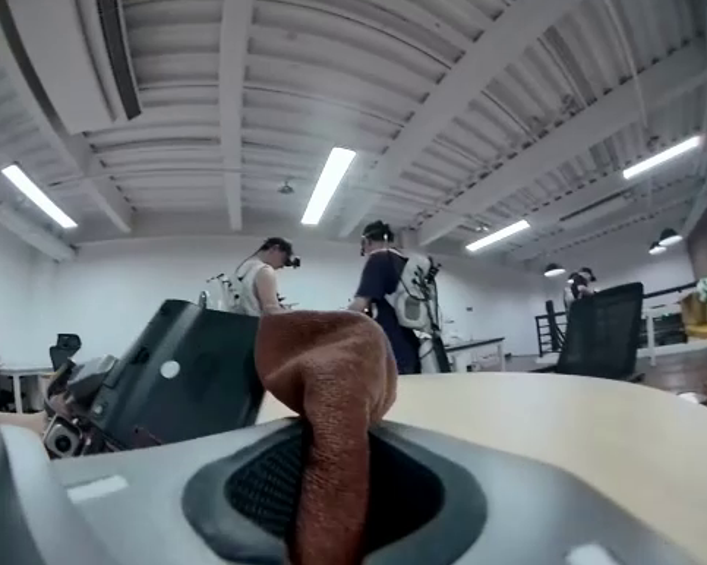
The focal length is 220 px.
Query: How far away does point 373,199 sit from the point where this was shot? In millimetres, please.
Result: Roughly 3088 mm from the viewpoint.
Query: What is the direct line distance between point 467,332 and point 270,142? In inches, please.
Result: Roughly 195.2 in.
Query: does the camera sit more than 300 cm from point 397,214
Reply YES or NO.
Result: YES
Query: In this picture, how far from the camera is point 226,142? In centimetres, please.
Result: Estimated at 182.5 cm.
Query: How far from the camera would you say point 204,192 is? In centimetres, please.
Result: The depth is 270.6 cm.
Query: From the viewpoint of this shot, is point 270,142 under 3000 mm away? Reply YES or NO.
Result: YES
